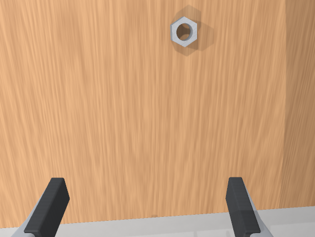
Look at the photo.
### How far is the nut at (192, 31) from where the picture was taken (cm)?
26.5 centimeters

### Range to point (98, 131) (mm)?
305 millimeters

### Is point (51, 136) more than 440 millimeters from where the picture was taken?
No

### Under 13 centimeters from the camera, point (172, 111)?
No

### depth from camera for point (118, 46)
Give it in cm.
27.4 centimeters

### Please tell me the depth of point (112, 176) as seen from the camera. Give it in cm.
32.8 centimeters

